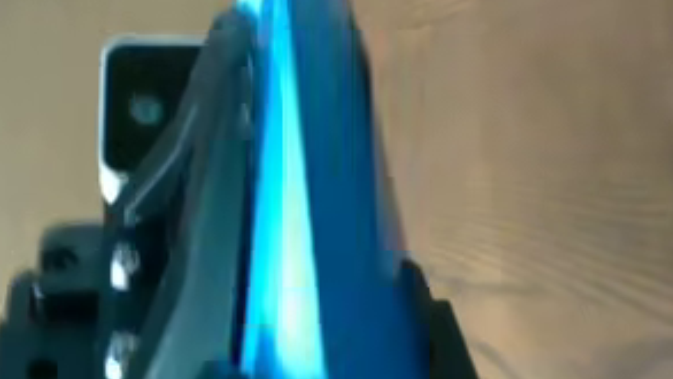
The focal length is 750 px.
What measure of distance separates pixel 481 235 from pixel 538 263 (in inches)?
2.95

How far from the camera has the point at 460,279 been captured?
22.14 inches

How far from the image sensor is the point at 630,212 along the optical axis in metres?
0.36

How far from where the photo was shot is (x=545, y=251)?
1.438 ft

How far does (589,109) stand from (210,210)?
322 millimetres

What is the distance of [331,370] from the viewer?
0.195 ft

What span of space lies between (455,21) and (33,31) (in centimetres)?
45.0

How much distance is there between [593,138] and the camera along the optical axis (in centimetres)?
38.3

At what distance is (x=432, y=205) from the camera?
61.0 centimetres

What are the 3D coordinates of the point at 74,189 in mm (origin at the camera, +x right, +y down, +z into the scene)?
(-270, 0, 751)

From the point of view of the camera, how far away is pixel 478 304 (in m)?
0.53

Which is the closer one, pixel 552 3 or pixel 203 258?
pixel 203 258

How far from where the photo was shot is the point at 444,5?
55.5cm

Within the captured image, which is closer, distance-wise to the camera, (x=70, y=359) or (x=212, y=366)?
(x=212, y=366)

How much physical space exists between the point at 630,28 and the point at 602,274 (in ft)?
0.40

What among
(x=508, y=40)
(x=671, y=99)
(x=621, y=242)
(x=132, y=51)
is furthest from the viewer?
(x=508, y=40)

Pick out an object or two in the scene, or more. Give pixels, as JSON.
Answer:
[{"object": "phone", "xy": [295, 81]}]

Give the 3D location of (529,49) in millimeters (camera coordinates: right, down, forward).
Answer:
(111, -81, 437)
